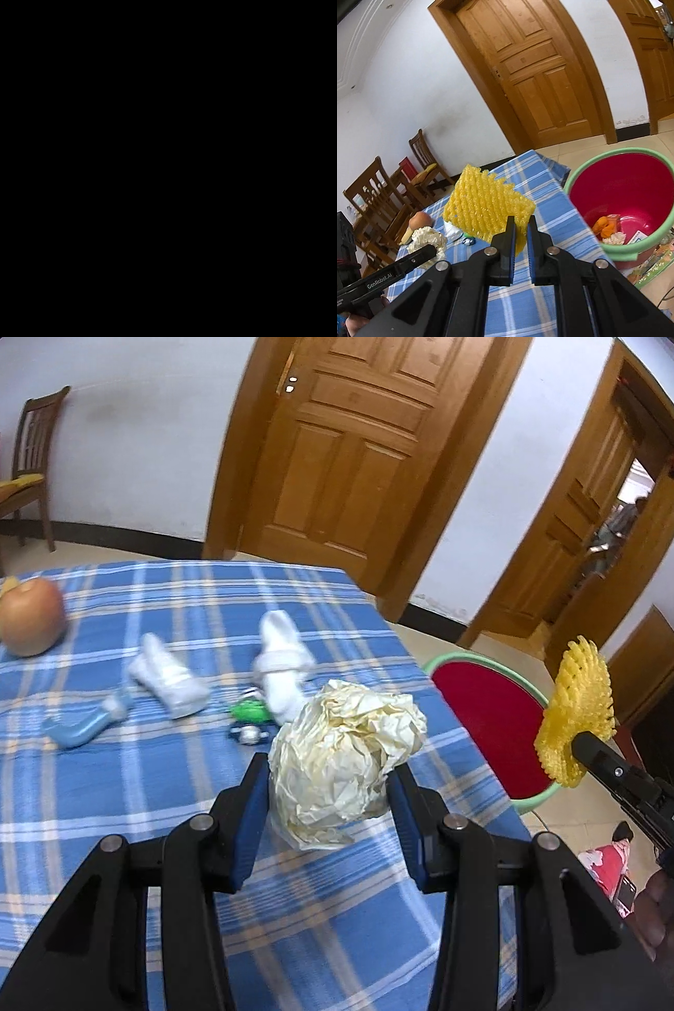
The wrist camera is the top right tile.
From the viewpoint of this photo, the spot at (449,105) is 148 cm away.
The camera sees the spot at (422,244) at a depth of 17 cm.
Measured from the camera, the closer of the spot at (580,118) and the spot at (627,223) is the spot at (627,223).
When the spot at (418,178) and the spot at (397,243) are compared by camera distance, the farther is the spot at (418,178).
